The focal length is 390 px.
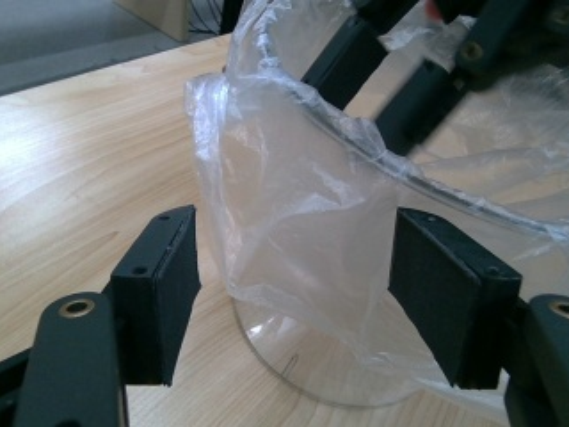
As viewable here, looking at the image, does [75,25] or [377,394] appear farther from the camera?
[75,25]

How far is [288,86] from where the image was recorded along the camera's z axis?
0.384 ft

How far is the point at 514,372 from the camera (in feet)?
0.220

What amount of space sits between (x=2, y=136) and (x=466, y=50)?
1.075ft

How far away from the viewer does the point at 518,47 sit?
108 mm

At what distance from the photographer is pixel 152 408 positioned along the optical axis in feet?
0.613

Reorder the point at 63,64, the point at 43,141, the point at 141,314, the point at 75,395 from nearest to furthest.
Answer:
the point at 75,395, the point at 141,314, the point at 43,141, the point at 63,64

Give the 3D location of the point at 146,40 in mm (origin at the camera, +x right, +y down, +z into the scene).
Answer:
(-669, -840, 1825)

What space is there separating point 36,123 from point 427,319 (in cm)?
34.1

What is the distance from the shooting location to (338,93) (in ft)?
0.506

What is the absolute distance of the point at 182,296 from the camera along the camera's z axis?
89 millimetres

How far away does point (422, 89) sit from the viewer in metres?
0.107

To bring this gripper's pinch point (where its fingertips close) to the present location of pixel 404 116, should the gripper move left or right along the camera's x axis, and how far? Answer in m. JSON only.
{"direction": "right", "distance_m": 0.031}

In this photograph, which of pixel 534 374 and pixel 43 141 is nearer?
pixel 534 374

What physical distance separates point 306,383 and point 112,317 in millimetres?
172

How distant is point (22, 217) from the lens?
0.242 meters

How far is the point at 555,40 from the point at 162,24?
7.000 ft

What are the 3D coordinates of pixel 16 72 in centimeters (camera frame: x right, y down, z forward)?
(-102.5, -54.2, 140.7)

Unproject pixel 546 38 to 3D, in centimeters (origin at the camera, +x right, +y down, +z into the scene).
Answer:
(7.2, -4.9, 11.1)

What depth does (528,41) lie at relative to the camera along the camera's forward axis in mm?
112

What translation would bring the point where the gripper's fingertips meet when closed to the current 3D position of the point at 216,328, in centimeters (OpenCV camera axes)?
(-4.3, 6.0, 11.0)

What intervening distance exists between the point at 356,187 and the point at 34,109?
1.060 ft

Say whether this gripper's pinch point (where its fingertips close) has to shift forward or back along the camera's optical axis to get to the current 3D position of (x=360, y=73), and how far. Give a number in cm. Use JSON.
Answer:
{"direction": "forward", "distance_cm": 4.1}

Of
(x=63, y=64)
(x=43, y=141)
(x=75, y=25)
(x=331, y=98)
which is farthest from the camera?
(x=75, y=25)

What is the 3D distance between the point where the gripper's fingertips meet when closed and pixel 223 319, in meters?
0.134

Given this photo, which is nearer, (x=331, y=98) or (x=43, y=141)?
(x=331, y=98)

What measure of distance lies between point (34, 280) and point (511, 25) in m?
0.251
